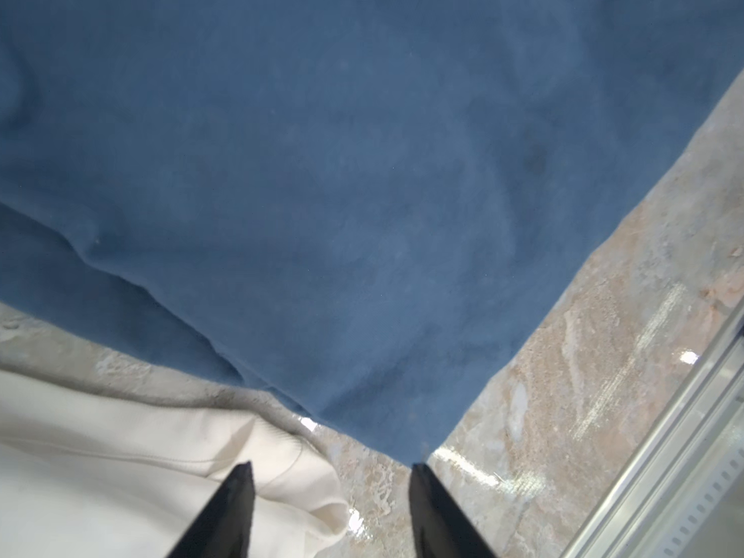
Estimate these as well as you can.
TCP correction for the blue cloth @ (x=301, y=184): left: 1 cm, then up: 6 cm
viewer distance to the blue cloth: 12 cm
